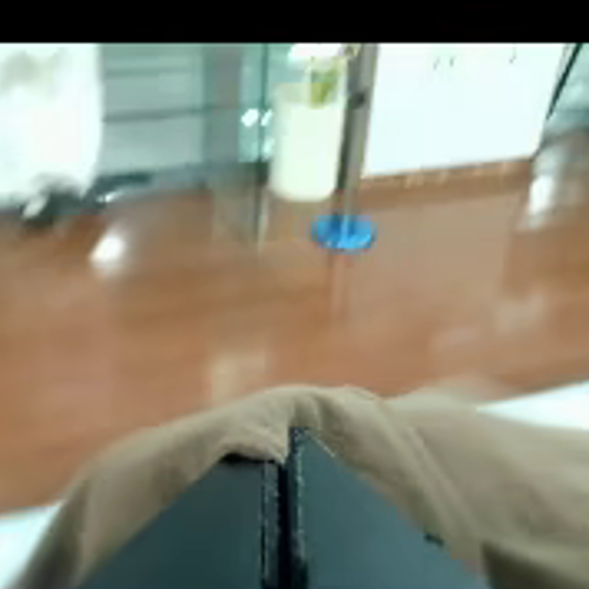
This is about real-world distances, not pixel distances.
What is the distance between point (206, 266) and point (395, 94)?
33.07 inches

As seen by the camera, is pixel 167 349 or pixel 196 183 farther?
pixel 196 183

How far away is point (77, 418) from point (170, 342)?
32.2cm

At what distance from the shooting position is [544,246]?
242.4cm

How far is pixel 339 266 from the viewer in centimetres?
222.5

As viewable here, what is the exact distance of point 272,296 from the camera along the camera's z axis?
6.816 feet

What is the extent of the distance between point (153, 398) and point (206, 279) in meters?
0.50

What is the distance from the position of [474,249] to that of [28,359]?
1.31 m

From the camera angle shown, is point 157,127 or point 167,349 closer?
point 167,349

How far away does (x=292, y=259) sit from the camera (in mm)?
2232

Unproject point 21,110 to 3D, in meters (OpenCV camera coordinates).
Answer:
(-0.660, -0.445, 1.945)

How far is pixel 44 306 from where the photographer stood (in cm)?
196.1

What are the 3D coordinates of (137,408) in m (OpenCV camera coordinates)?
(-0.333, 0.242, 1.674)

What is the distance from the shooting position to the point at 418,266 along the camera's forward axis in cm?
226.3

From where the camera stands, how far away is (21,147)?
2.02 meters

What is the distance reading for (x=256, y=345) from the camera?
189.7 centimetres

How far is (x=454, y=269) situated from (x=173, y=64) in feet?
3.27

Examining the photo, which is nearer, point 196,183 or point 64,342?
point 64,342

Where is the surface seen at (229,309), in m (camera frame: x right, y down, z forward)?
(-0.163, 0.038, 2.014)

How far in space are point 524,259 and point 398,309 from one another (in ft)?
1.65

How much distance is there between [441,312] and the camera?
6.832 feet
